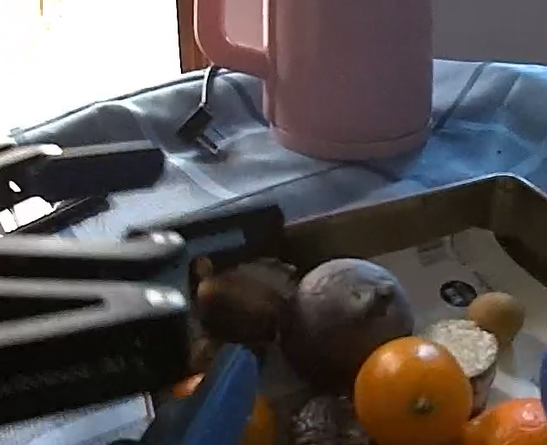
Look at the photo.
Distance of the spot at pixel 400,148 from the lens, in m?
approximately 0.375 metres

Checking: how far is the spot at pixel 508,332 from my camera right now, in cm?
approximately 18.9 centimetres

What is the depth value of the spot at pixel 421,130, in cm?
approximately 38.3 centimetres

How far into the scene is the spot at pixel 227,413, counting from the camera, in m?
approximately 0.097 metres

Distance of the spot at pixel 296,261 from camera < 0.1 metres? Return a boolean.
false

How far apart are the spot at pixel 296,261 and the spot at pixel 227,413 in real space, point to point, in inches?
approximately 5.2 inches

